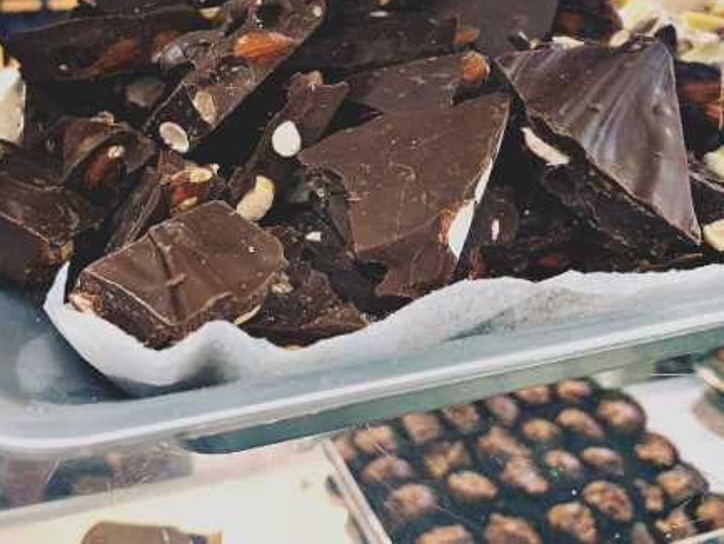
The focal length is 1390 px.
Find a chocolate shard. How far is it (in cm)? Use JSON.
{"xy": [182, 276], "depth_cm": 46.9}
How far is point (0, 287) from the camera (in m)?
0.51
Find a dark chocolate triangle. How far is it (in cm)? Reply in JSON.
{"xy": [611, 136], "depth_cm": 53.7}
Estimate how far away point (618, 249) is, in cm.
53.2
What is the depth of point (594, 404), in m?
0.76
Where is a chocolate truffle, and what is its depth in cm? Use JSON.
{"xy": [411, 504], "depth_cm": 68.9}
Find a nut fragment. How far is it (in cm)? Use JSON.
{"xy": [264, 45], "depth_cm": 55.1}
